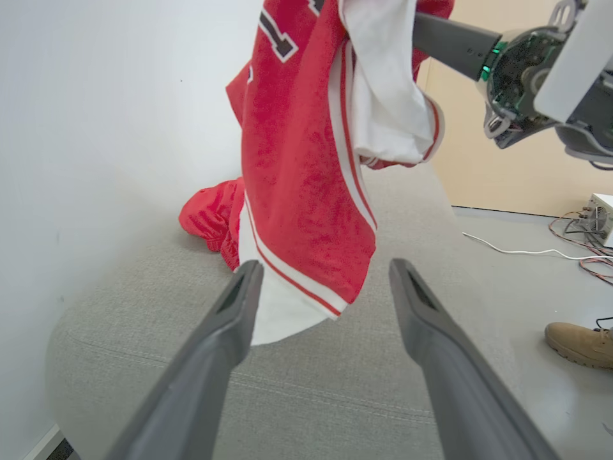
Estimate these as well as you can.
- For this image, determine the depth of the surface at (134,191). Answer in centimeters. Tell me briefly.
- Maybe 62 centimeters.
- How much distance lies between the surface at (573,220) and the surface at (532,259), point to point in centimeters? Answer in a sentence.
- The distance is about 58 centimeters.
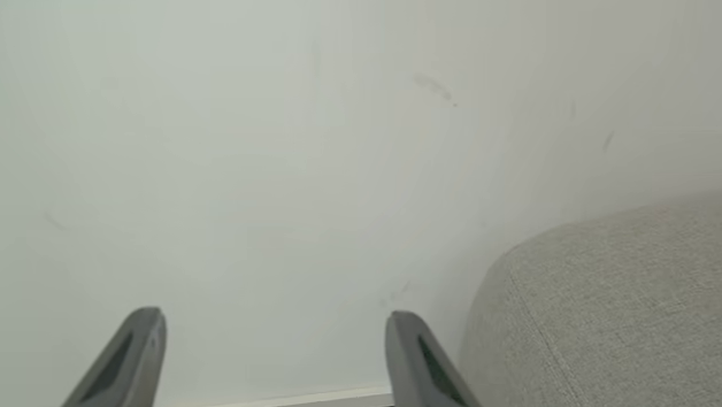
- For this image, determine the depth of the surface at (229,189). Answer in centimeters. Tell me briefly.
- Maybe 60 centimeters.
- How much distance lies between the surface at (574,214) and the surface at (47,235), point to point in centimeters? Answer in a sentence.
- The distance is about 58 centimeters.
